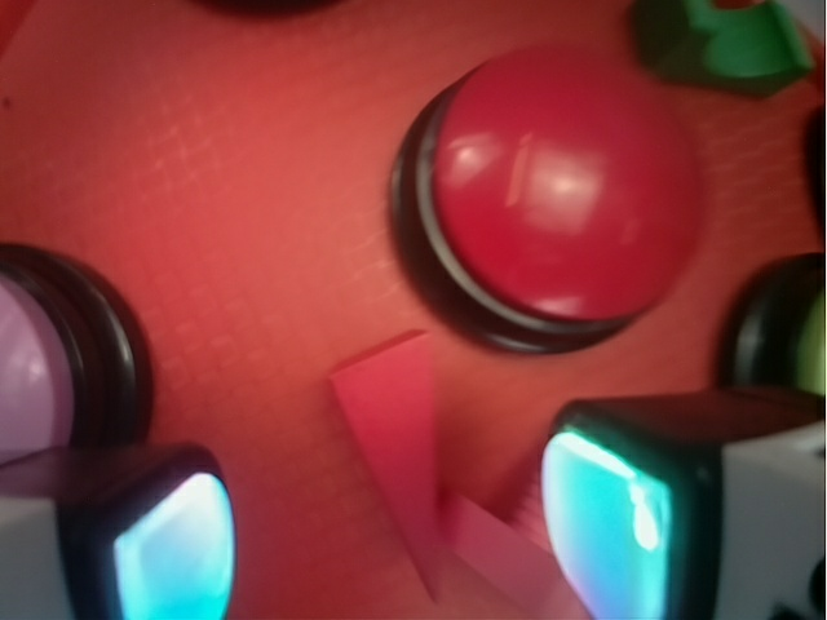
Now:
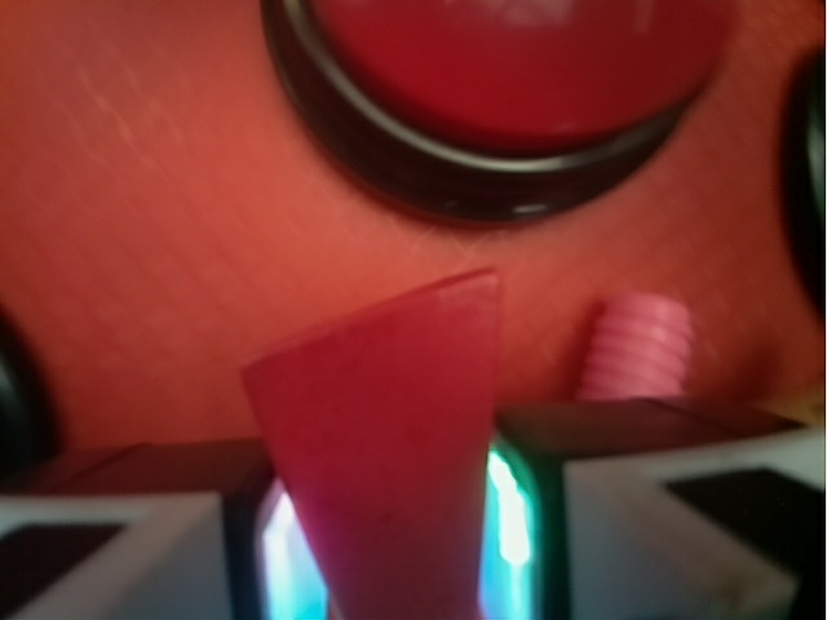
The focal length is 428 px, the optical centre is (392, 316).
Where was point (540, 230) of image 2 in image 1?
[538, 357]
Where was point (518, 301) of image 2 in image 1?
[513, 403]
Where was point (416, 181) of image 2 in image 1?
[466, 311]
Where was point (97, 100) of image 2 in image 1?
[254, 190]
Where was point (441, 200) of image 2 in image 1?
[478, 326]
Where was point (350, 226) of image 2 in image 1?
[409, 324]
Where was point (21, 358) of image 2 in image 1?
[139, 357]
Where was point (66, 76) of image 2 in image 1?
[234, 165]
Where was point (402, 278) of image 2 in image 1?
[436, 368]
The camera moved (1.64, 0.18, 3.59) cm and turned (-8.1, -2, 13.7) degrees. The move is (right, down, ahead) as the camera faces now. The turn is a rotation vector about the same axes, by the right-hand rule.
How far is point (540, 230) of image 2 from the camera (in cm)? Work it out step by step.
Match in image 1: (538, 357)
Lens distortion: small
Corrected for the turn = (538, 357) rotated by (8.1, 2, -13.7) degrees = (554, 259)
Parallax in y = 259 - 230 = 29 px
Pixels from centre = 259 - 316 = -57 px
Depth = (focal length × move down - pixels from centre × move ahead) / parallax = (428 × 0.18 - (-57) × 3.59) / 29 = (77.04 - (-204.63)) / 29 = 281.67 / 29 = 9.7 cm
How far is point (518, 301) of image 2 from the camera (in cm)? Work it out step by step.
Match in image 1: (513, 403)
Lens distortion: small
Corrected for the turn = (513, 403) rotated by (8.1, 2, -13.7) degrees = (537, 310)
Parallax in x = 537 - 518 = 19 px
Pixels from centre = 537 - 392 = 145 px
Depth = (focal length × move right - pixels from centre × move ahead) / parallax = (428 × 1.64 - 145 × 3.59) / 19 = (701.92 - 520.55) / 19 = 181.37 / 19 = 9.5 cm
